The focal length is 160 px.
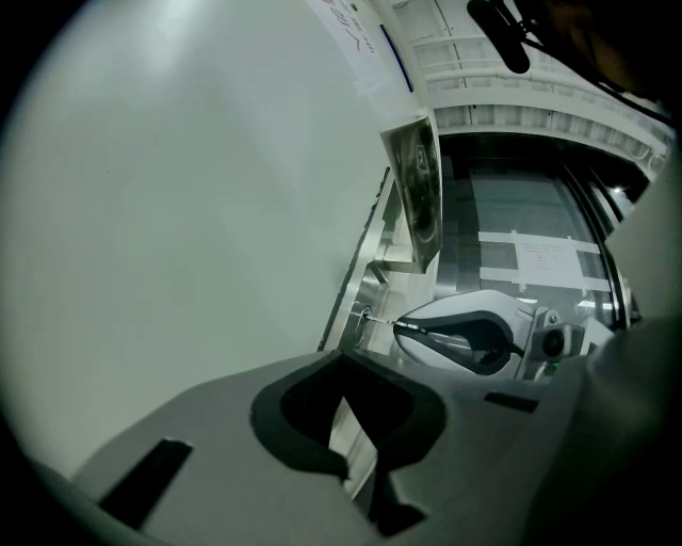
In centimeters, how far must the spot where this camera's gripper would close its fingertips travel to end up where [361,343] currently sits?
5.1

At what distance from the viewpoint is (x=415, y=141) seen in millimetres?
62

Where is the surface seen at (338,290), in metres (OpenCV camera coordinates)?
(-0.001, 0.016, 0.135)

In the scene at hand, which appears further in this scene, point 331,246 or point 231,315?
point 331,246

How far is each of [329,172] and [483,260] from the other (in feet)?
2.332

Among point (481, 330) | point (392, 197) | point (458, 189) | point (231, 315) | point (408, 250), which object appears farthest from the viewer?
point (458, 189)

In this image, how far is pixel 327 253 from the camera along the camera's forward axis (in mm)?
119

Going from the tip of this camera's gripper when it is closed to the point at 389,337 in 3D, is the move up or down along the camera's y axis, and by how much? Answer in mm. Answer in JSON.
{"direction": "down", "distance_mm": 28}

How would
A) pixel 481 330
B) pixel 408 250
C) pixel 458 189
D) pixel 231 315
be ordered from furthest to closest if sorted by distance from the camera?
pixel 458 189 > pixel 408 250 > pixel 481 330 > pixel 231 315

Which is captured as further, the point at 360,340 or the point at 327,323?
the point at 360,340

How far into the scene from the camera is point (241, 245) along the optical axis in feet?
0.223

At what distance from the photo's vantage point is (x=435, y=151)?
6.3cm

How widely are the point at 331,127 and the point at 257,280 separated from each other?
0.129 m

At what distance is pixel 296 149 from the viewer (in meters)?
0.083

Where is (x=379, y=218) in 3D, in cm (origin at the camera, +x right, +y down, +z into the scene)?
(4.2, -5.7, 16.3)

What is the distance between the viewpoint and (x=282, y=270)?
0.292ft

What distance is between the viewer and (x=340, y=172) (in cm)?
11.9

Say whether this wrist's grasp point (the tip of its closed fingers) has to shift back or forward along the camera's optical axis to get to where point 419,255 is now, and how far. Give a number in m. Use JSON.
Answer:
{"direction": "forward", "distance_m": 0.020}

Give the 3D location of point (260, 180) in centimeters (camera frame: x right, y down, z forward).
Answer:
(-4.0, -4.6, 7.0)

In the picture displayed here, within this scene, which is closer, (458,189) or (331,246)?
(331,246)

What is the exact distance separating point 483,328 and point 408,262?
3.51 inches

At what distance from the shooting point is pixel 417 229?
0.110 m

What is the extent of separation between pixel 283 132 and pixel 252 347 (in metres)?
0.124

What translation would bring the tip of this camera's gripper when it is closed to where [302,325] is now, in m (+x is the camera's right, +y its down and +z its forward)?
(-0.034, -0.017, -0.005)

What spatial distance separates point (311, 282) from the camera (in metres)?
0.109

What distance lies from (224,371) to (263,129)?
0.420ft

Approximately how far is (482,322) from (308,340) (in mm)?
138
